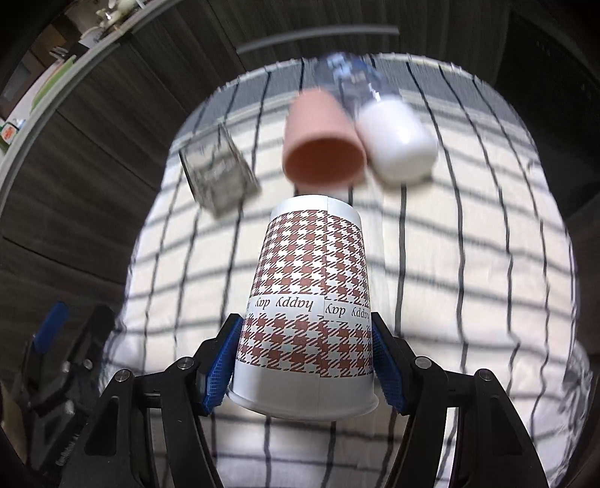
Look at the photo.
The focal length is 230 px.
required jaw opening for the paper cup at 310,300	5.4 cm
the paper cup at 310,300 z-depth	8.5 cm
